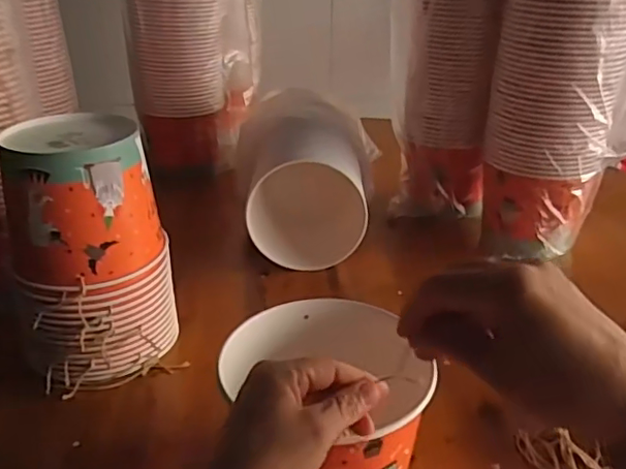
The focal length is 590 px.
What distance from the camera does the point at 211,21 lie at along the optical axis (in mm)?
1041

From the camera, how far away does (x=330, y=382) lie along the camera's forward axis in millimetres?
352

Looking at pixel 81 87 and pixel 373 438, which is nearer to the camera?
pixel 373 438

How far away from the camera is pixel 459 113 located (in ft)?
2.901

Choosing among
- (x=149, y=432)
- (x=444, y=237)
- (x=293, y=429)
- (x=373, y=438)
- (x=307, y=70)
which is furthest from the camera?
(x=307, y=70)

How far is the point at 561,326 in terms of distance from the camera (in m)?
0.257

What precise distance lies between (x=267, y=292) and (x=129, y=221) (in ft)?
0.822

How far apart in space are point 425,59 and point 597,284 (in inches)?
16.90

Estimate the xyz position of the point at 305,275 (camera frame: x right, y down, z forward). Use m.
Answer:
(-0.011, 0.057, 0.821)

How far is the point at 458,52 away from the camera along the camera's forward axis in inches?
33.27

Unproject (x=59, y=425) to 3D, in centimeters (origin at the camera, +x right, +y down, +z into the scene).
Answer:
(-25.1, 18.9, 58.0)

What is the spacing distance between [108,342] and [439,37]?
0.610 m

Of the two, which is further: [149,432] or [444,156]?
[444,156]

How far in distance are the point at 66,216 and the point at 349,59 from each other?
1260mm

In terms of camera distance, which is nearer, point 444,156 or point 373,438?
point 373,438

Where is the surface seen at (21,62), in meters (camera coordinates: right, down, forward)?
(-0.322, -0.190, 0.647)

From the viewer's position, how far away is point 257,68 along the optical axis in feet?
4.082

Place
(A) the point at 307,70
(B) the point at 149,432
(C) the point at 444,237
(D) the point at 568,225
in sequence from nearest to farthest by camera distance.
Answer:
(B) the point at 149,432
(D) the point at 568,225
(C) the point at 444,237
(A) the point at 307,70

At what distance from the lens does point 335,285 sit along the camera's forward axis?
805 mm

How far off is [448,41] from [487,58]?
0.059m

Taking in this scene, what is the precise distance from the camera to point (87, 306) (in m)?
0.573

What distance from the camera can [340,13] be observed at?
63.34 inches

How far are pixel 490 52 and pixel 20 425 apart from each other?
0.750 meters
